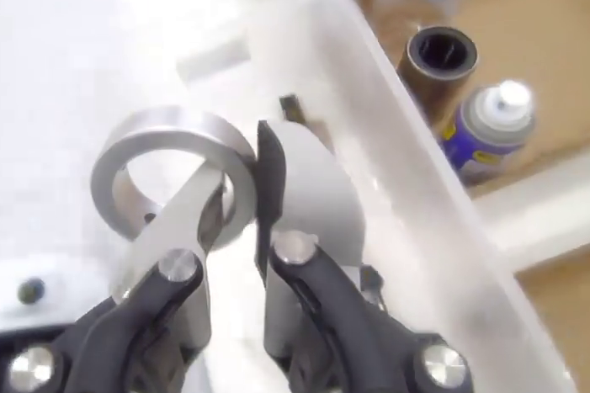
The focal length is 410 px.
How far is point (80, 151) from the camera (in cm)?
130.2
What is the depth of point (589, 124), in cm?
31.7
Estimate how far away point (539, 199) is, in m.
0.30
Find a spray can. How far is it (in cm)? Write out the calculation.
Location: (490, 125)
Edges: (460, 103), (514, 151)
Size in pixels = sqrt((514 - 460)**2 + (151 - 103)**2) = 72 px
Physical size ~ 4.1 cm
Depth = focal length * physical size / size in pixels = 410 * 4.1 / 72 = 23.3 cm
